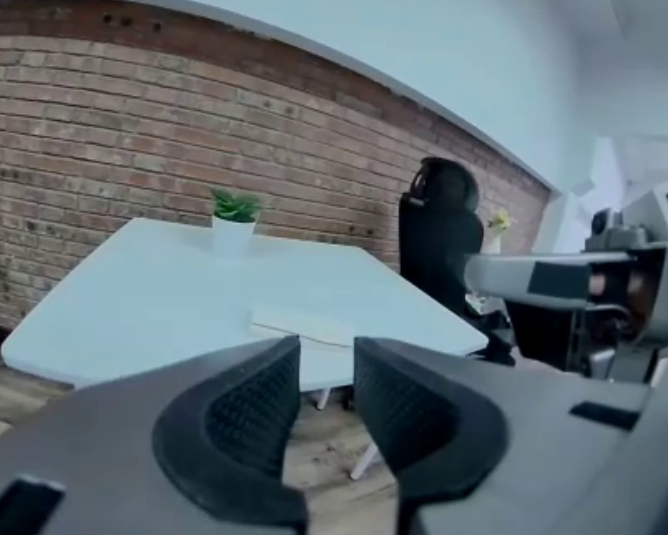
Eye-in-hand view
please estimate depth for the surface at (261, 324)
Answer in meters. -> 0.386 m.
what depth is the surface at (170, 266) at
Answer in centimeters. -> 47.4 cm.
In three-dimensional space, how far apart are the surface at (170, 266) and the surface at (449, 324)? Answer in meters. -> 0.617 m.
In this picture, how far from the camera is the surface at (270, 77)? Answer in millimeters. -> 725 mm.
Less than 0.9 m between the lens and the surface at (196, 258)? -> Yes.
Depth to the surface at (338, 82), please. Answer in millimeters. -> 825 mm.
